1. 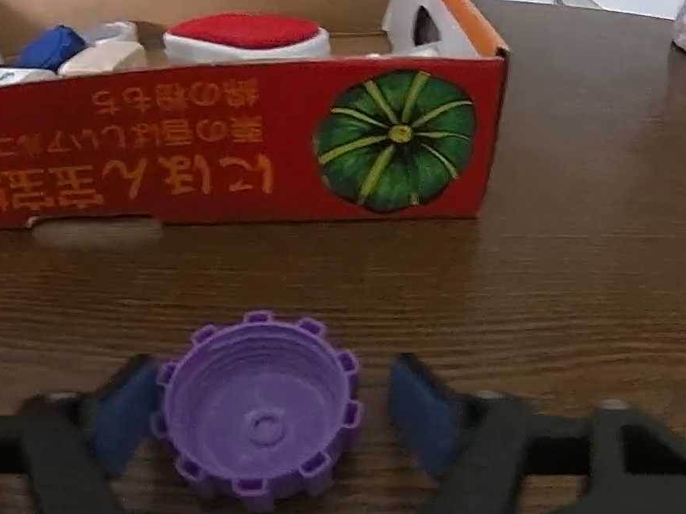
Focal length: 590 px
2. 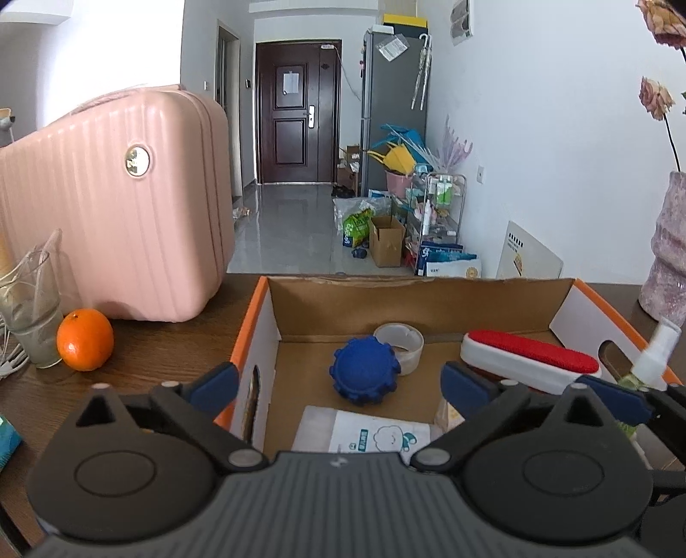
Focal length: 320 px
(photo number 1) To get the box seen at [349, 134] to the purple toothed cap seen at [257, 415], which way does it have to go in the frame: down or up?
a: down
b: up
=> a
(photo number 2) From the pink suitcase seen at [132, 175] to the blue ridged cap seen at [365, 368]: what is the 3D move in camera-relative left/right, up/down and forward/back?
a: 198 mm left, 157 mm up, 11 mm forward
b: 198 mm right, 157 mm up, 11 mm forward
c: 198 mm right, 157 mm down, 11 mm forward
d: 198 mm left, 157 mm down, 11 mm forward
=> c
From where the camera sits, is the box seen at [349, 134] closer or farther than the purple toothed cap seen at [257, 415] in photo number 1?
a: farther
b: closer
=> a
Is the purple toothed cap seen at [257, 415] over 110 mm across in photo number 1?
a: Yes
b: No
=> b
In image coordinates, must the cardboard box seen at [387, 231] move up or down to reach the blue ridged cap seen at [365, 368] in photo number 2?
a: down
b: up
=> a
